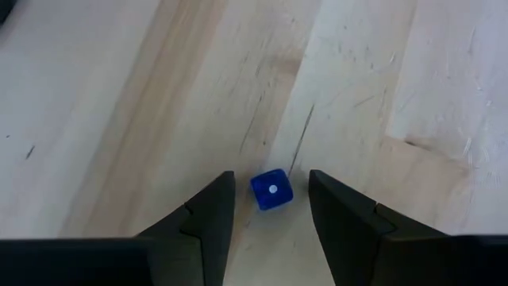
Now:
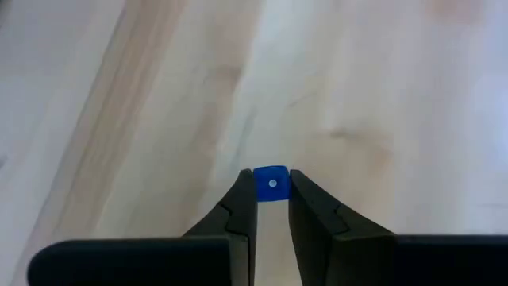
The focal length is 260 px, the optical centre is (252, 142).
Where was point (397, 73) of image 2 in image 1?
[480, 75]
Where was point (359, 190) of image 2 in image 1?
[432, 211]
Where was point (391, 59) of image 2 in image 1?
[474, 59]
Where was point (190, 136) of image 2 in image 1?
[239, 137]
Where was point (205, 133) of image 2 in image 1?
[256, 134]
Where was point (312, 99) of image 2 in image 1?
[380, 101]
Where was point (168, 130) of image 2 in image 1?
[213, 129]
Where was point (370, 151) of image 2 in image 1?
[446, 166]
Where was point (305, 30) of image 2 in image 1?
[373, 20]
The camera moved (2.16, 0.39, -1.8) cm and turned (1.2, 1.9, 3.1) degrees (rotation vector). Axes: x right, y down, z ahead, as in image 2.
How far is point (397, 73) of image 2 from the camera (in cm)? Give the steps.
Same point in image 1: (480, 75)
Lens distortion: small
With the camera's turn undone = (480, 75) rotated by (-1.2, -1.9, -3.1) degrees = (460, 71)
Disparity in x = 460 - 397 = 63 px
Pixels from centre = 460 - 252 = 208 px
Depth = (focal length · move right - pixels from centre · move ahead) / disparity = (260 · 2.16 - 208 · (-1.8)) / 63 = (561.6 - (-374.4)) / 63 = 936 / 63 = 14.9 cm
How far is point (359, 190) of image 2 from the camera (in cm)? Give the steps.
Same point in image 1: (432, 211)
Lens distortion: small
With the camera's turn undone = (432, 211) rotated by (-1.2, -1.9, -3.1) degrees = (424, 206)
Disparity in x = 424 - 359 = 65 px
Pixels from centre = 424 - 252 = 172 px
Depth = (focal length · move right - pixels from centre · move ahead) / disparity = (260 · 2.16 - 172 · (-1.8)) / 65 = (561.6 - (-309.6)) / 65 = 871.2 / 65 = 13.4 cm
